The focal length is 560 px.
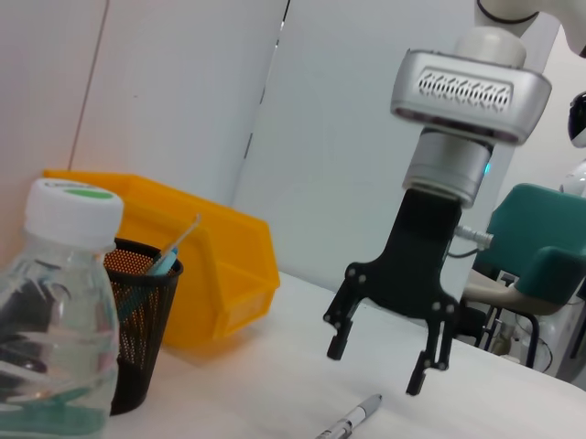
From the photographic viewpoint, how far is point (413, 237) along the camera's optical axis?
1.387 ft

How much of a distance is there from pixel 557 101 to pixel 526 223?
0.82 metres

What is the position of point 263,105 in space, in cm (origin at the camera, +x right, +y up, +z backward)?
(-3.8, 19.4, -93.1)

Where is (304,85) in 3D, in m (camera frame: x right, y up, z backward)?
(0.029, 0.222, -0.906)

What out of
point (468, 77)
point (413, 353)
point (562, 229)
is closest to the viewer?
point (468, 77)

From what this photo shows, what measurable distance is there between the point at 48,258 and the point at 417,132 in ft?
2.39

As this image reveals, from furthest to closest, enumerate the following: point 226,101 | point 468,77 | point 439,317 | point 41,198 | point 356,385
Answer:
1. point 226,101
2. point 356,385
3. point 439,317
4. point 468,77
5. point 41,198

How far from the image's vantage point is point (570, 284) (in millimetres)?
1412

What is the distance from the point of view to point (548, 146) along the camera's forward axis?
7.412ft

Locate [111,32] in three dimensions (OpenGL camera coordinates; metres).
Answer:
(-0.175, 0.190, -0.562)

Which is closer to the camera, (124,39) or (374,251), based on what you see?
(124,39)

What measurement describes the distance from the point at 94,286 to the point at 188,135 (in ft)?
1.90

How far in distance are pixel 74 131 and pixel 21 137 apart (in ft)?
0.22

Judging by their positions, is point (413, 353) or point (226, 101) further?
point (226, 101)

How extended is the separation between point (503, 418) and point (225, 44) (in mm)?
577

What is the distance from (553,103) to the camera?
7.394ft

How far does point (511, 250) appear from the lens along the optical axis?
1720 mm

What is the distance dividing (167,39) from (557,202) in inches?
53.02

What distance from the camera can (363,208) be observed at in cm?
88.5

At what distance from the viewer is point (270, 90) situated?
3.036 ft

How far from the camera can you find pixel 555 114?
2249 millimetres

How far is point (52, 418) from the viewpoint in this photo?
7.67 inches
